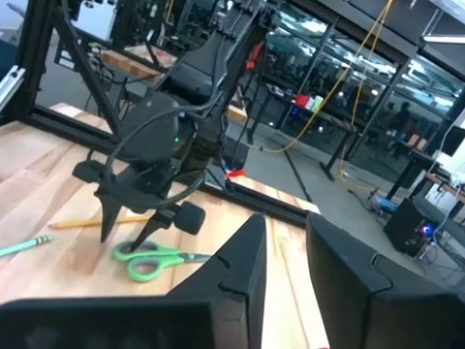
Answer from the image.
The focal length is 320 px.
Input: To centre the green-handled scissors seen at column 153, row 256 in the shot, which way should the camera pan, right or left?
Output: Left.
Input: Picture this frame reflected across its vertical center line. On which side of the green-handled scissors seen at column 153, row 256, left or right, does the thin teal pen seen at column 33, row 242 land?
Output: Right.
